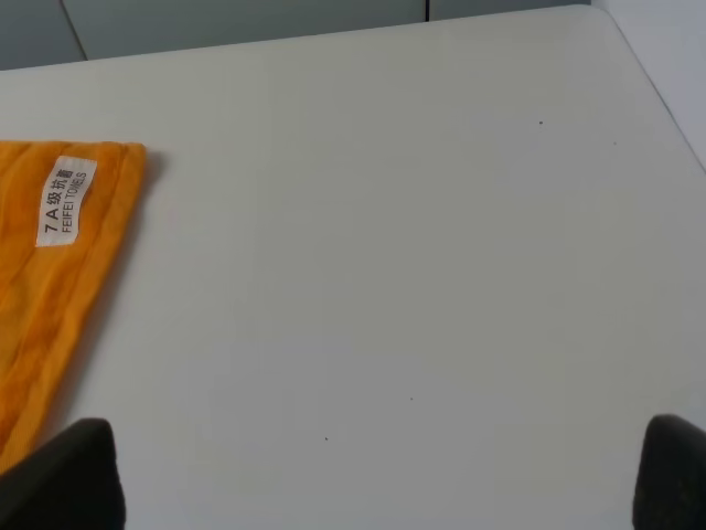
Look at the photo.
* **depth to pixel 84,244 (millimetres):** 493
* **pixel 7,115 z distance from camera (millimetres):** 592
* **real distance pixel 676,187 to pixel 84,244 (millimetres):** 441
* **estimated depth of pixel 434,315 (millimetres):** 443
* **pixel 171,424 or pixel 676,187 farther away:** pixel 676,187
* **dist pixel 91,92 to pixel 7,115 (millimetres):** 73
